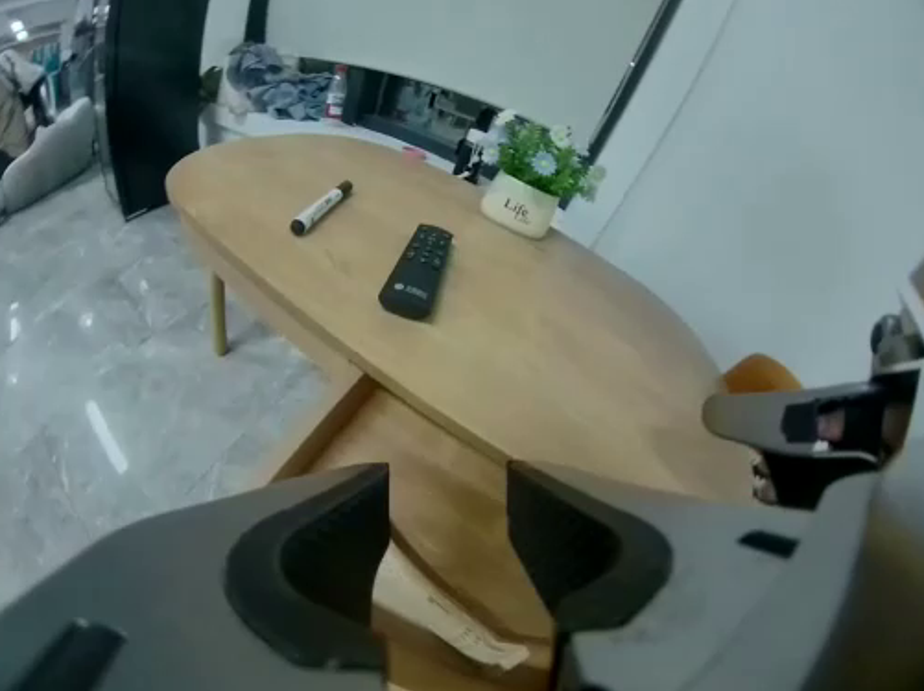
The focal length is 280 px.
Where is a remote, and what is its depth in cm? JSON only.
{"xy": [412, 288], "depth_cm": 21.9}
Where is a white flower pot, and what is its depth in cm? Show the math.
Location: (509, 203)
Edge pixels: (509, 227), (528, 187)
Apparent size = sqrt((528 - 509)**2 + (227 - 187)**2) = 44 px
Actual size ~ 7.0 cm
Distance = focal length * actual size / apparent size = 280 * 7.0 / 44 = 44.5 cm
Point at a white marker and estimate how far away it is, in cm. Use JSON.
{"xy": [308, 216], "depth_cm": 25.4}
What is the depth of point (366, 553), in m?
0.07
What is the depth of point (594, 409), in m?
0.22
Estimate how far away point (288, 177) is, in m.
0.34
